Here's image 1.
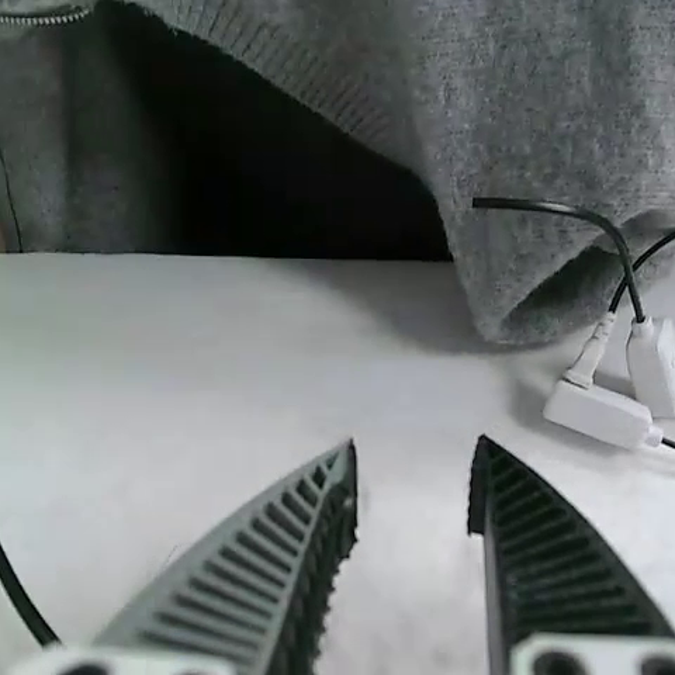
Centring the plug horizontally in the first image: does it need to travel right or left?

Left

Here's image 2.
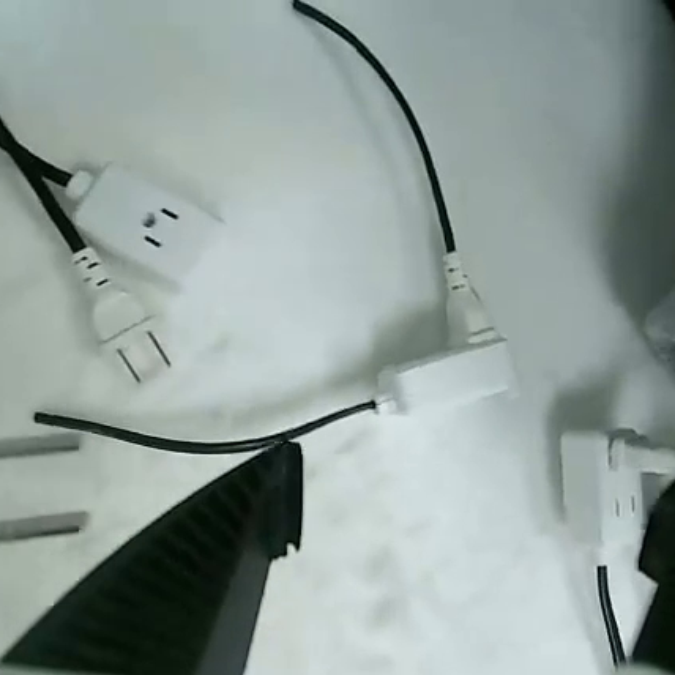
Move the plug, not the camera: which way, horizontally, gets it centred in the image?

Right

